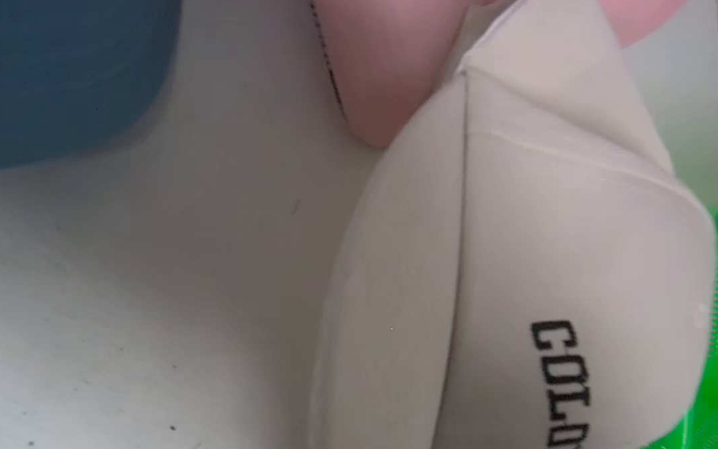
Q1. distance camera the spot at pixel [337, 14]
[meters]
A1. 0.157 meters

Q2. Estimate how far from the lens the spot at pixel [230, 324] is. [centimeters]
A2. 17.6 centimeters

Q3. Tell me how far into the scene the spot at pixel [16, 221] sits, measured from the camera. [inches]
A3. 5.3 inches

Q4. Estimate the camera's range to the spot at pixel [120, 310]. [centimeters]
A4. 15.2 centimeters

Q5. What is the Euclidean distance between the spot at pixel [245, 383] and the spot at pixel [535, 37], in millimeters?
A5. 155 millimeters

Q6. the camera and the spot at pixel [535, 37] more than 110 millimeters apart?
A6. Yes

